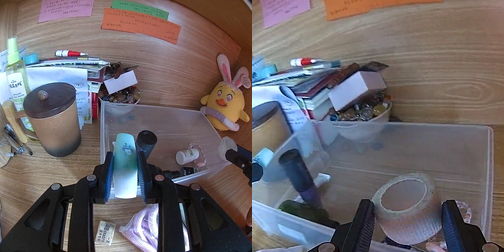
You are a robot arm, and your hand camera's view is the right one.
How far back is point <463, 169> relative to the tape roll seen at <408, 214>, as seen by the camera? Answer in a sentence.
The depth gap between the tape roll seen at <408, 214> and the farther point <463, 169> is 16.1 centimetres.
What is the depth value of point <449, 0>? Answer in a sentence.
Point <449, 0> is at a depth of 28.2 centimetres.
Pick the farther one: point <468, 3> or point <414, 222>. Answer in a sentence.
Between point <468, 3> and point <414, 222>, the more distant from the lens is point <468, 3>.
How much farther from the camera is point <307, 161> than point <326, 206>? Answer in a sentence.
Taking point <326, 206> as the reference, point <307, 161> is farther away by 4.8 centimetres.
What is the depth value of point <380, 89>? Answer in a sentence.
In this image, the depth of point <380, 89> is roughly 37.8 centimetres.
